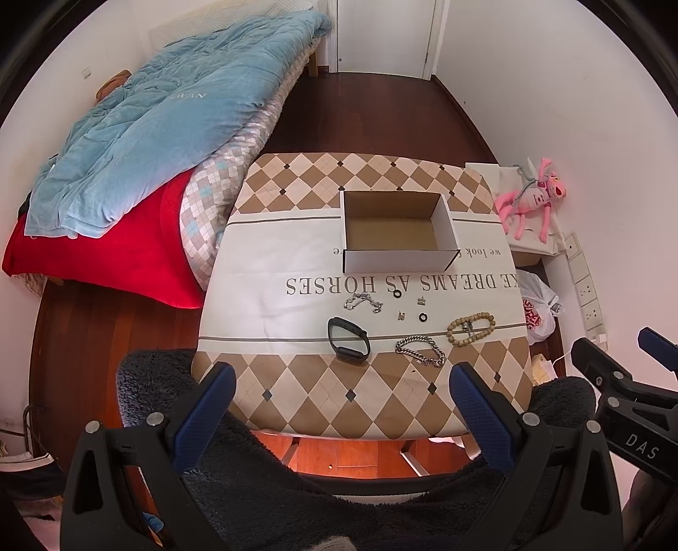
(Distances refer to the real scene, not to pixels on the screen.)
Could you work out the distance between the spot at [365, 67] and the spot at [345, 439]? Answer: Approximately 261.1cm
Can you tell me whether the spot at [408, 122] or the spot at [425, 218] is closer to the camera? Answer: The spot at [425, 218]
In terms of depth, which comes first from the camera: the spot at [365, 67] or the spot at [345, 439]? Answer: The spot at [345, 439]
Between the spot at [475, 189] and the spot at [408, 122], how far is it? Answer: Approximately 120.0cm
For the spot at [359, 254] and the spot at [475, 189], which is farther from the camera? Answer: The spot at [475, 189]
